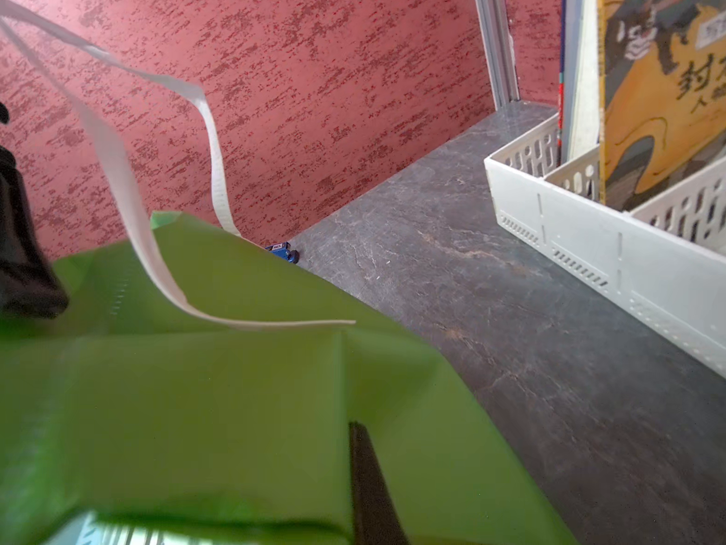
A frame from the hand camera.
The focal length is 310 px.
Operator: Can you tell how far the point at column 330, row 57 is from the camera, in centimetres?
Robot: That's 56.4 cm.
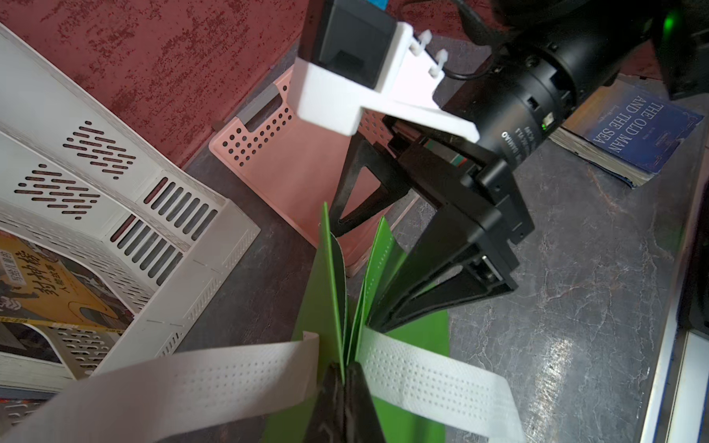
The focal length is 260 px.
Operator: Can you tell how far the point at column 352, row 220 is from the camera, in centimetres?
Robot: That's 22.2 cm.
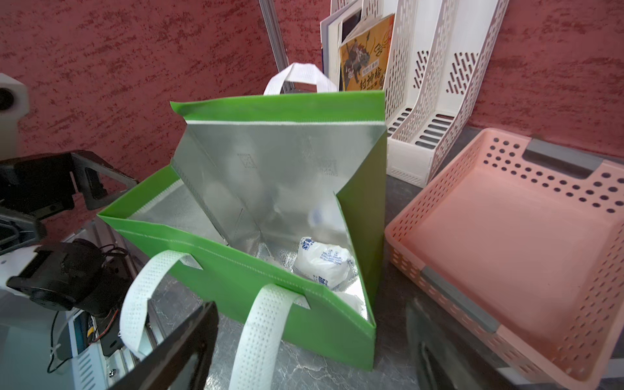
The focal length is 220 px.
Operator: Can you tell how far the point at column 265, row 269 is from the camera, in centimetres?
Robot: That's 14.6 cm.
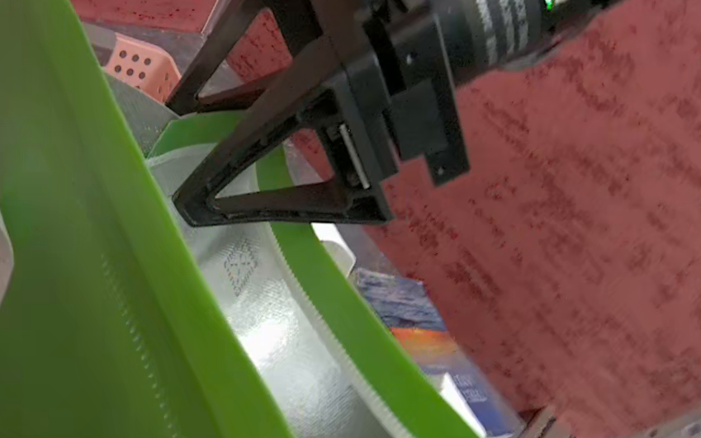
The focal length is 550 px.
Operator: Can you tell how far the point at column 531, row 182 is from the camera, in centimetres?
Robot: That's 79.9 cm.
